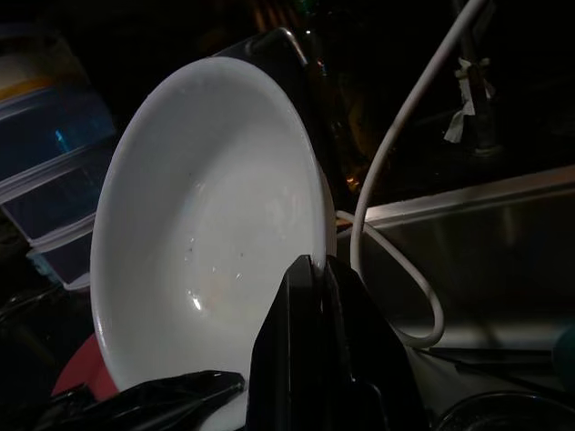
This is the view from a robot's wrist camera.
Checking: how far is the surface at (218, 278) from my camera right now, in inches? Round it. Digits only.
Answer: 7
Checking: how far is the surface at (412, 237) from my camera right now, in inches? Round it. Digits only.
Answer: 18
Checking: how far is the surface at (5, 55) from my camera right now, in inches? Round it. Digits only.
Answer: 20
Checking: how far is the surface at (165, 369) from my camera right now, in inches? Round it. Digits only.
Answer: 7
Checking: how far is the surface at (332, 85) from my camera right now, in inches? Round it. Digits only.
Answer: 17
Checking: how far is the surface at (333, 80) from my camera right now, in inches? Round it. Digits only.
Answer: 17
